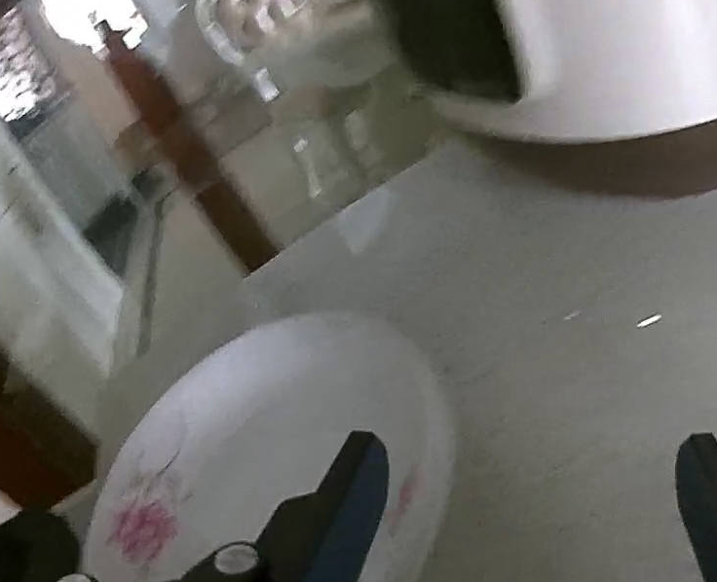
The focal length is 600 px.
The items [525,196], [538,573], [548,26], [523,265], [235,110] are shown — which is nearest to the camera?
[538,573]

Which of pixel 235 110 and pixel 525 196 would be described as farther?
pixel 235 110

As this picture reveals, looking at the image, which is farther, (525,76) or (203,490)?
(203,490)

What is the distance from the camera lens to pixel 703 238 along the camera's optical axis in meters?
0.183

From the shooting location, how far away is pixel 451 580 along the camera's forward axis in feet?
0.483

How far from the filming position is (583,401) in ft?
0.543

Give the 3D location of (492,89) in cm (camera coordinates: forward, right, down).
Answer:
(19.5, 4.3, -7.0)

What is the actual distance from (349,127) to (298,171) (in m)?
0.056

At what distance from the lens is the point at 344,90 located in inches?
18.41

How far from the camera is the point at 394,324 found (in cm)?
24.3

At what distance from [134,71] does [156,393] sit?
0.707 feet

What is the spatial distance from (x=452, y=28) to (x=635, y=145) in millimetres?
76

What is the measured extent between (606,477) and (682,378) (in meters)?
0.038

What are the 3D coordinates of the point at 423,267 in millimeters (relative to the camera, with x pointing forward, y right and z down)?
(261, 28, -10)

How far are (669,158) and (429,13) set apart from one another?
102 mm

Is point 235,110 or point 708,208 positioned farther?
point 235,110

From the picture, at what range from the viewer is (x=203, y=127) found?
423 millimetres

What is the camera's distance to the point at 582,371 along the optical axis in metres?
0.174

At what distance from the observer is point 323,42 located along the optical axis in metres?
0.444

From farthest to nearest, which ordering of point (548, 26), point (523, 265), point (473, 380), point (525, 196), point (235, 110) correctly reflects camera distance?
point (235, 110)
point (525, 196)
point (523, 265)
point (473, 380)
point (548, 26)

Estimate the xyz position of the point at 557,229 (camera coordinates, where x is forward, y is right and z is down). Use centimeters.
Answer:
(23.0, 7.9, -2.5)

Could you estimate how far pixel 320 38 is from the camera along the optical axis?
1.449ft

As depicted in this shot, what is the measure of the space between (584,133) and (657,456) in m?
0.109
